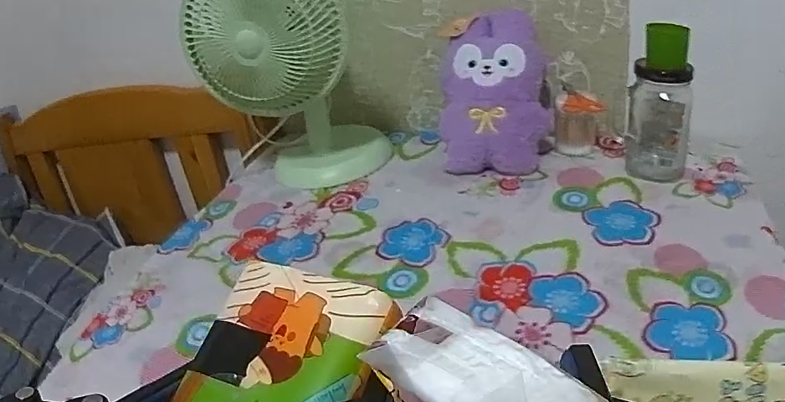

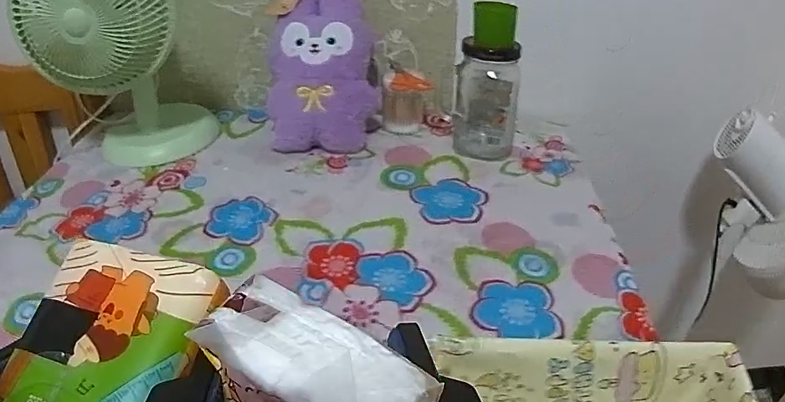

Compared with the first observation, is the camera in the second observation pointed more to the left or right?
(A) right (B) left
A

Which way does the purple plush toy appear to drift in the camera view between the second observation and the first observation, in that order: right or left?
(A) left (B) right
B

